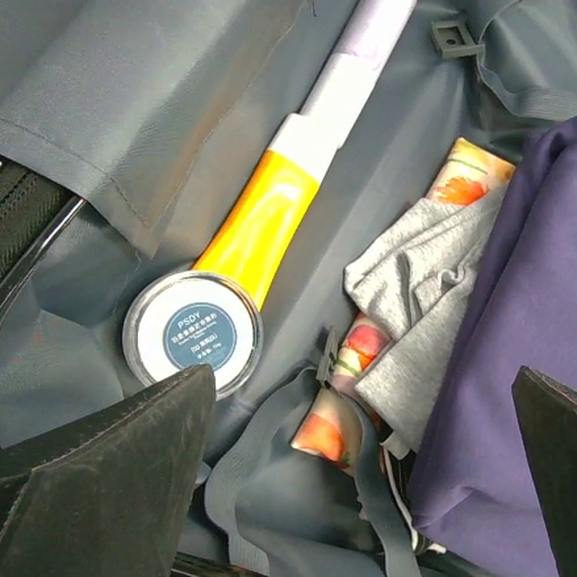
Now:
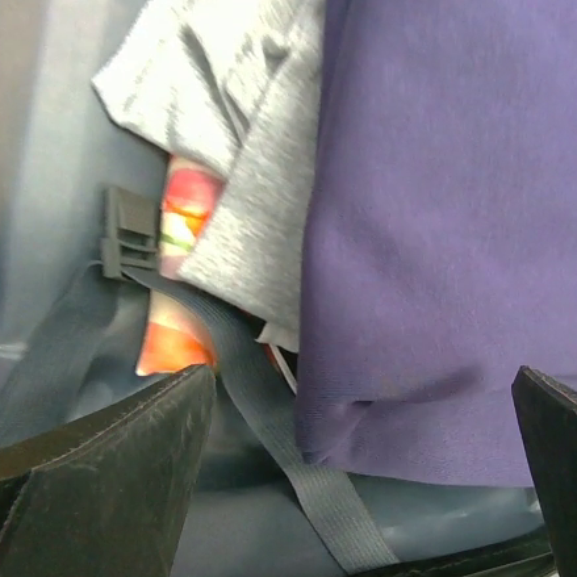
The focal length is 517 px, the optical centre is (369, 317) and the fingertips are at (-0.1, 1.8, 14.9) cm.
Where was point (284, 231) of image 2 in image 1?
[422, 379]
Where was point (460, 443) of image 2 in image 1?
[504, 544]
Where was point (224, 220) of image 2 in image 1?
[388, 362]
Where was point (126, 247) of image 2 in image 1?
[329, 364]
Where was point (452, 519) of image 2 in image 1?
out of view
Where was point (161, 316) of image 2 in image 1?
[323, 411]
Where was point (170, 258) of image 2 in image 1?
[342, 376]
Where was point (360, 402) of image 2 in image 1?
[468, 488]
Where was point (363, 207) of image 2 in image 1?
[490, 377]
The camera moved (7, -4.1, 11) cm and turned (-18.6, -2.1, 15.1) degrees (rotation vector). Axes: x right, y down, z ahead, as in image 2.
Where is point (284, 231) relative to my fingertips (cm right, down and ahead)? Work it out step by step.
Same point in image 1: (422, 379)
Lens distortion: small
With the camera's turn undone = (422, 379) rotated by (18.6, 2.1, -15.1) degrees = (435, 192)
Shift in x = 435 - 284 = 151 px
Pixels from centre = 435 - 369 = 66 px
Depth = (focal length · move right - pixels from centre · move ahead) / shift = (517 · 7 - 66 · 11) / 151 = (3619 - 726) / 151 = 2893 / 151 = 19.2 cm
Right of the camera = (x - centre x) · depth / focal length = (284 - 369) · 19.2 / 517 = -3.2 cm
Down from the camera = (y - centre y) · depth / focal length = (231 - 317) · 19.2 / 517 = -3.2 cm
Offset = (right, down, depth) - fingertips = (-3.2, -3.2, 19.2) - (-0.1, 1.8, 14.9) = (-3.1, -5.0, 4.3) cm
Between the fingers? no
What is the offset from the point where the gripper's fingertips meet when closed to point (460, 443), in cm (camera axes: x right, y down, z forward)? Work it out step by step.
Same point in image 1: (504, 544)
Lens distortion: small
With the camera's turn undone = (504, 544) rotated by (18.6, 2.1, -15.1) degrees = (544, 325)
Shift in y = 325 - 443 = -118 px
Pixels from centre = 325 - 317 = 8 px
Depth = (focal length · move down - pixels from centre · move ahead) / shift = (517 · (-4.1) - 8 · 11) / (-118) = (-2119.7 - 88) / (-118) = -2207.7 / (-118) = 18.7 cm
Right of the camera = (x - centre x) · depth / focal length = (460 - 369) · 18.7 / 517 = 3.3 cm
Down from the camera = (y - centre y) · depth / focal length = (443 - 317) · 18.7 / 517 = 4.6 cm
Offset = (right, down, depth) - fingertips = (3.3, 4.6, 18.7) - (-0.1, 1.8, 14.9) = (3.4, 2.8, 3.8) cm
Between the fingers? no
